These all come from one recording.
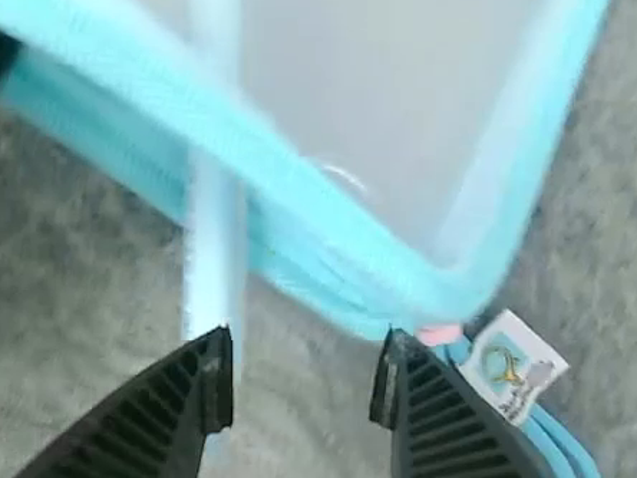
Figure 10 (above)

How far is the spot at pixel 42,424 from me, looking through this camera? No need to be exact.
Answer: 200 mm.
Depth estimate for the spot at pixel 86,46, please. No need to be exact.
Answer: 117 mm.
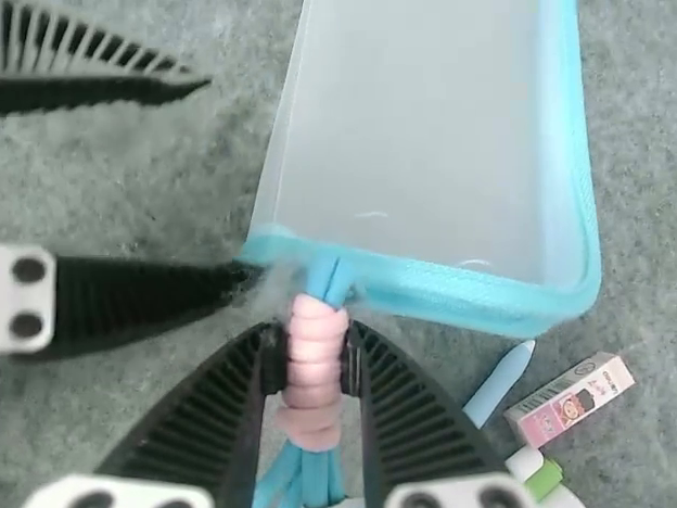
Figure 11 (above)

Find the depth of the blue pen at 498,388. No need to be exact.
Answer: 230 mm.
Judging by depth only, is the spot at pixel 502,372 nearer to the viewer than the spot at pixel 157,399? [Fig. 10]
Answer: No.
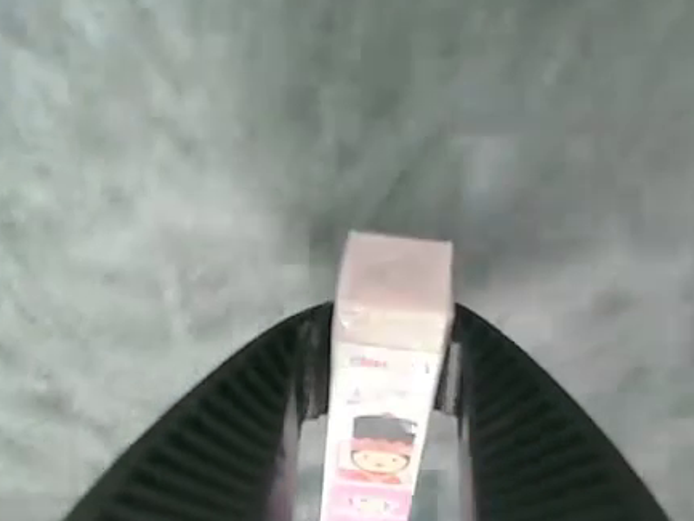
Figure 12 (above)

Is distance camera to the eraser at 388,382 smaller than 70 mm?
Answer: No.
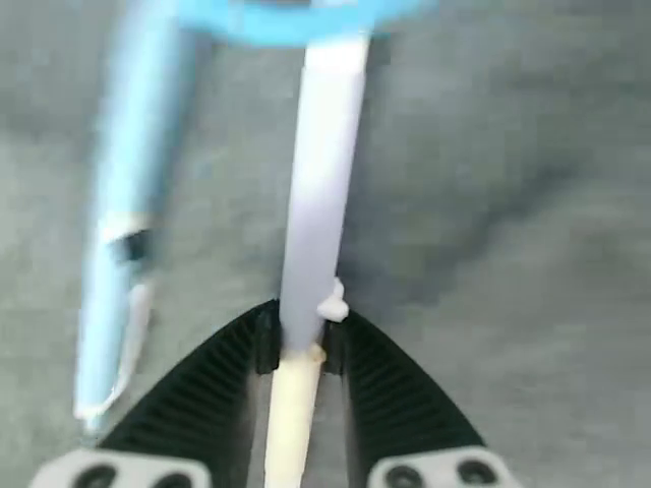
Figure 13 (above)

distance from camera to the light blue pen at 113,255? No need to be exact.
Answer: 121 mm.
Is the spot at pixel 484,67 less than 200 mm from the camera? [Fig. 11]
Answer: No.
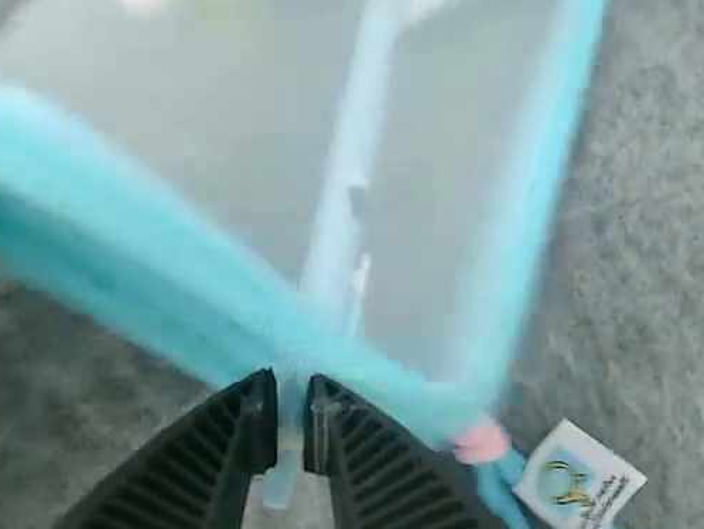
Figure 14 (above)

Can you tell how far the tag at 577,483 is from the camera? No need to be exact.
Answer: 196 mm.
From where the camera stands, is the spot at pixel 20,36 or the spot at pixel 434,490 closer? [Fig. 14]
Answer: The spot at pixel 434,490.
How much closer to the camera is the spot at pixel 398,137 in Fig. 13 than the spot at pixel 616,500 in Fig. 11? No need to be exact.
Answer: 130 mm.
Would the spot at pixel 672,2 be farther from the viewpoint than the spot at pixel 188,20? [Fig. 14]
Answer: Yes.
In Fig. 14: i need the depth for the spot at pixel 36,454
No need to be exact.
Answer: 171 mm.
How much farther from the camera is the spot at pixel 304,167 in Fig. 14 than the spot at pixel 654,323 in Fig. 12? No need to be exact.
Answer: 58 mm.
